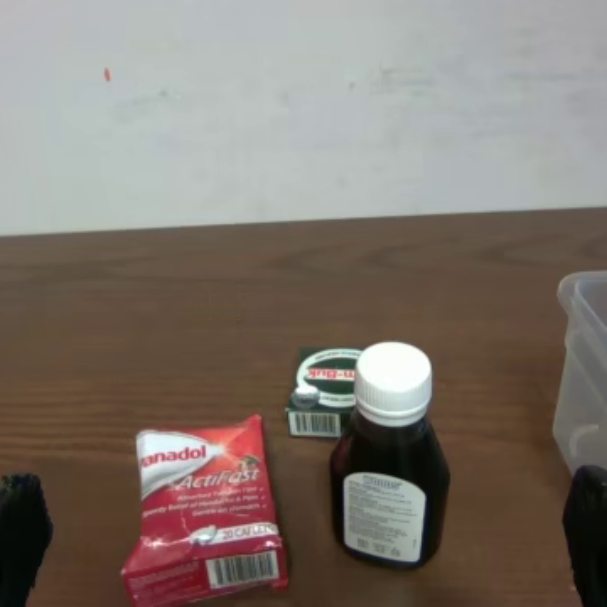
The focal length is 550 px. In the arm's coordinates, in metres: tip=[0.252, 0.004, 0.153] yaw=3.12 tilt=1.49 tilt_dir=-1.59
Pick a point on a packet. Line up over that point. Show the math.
Packet: pixel (208, 530)
Going straight down, the gripper lands: below the image
Gap right in the image ≈ -0.043 m
Gap up in the image ≈ 0.090 m
Image right, in the arm's axes = (cos(yaw), sin(yaw)) = (cos(3.12), sin(3.12)) = (-1.000, 0.022)
Image up, in the arm's axes = (-sin(yaw), cos(yaw)) = (-0.022, -1.000)
Move = gap right × image right + gap up × image up = -0.043 × (-1.000, 0.022) + 0.090 × (-0.022, -1.000) = (0.041, -0.091) m
Goal = tip + move = (0.252, 0.004) + (0.041, -0.091) = (0.293, -0.087) m
Length of the move = √(0.041² + (-0.091)²) = 0.100 m
Lined up already (within 0.02 m)? 0.100 ≥ 0.02, so no
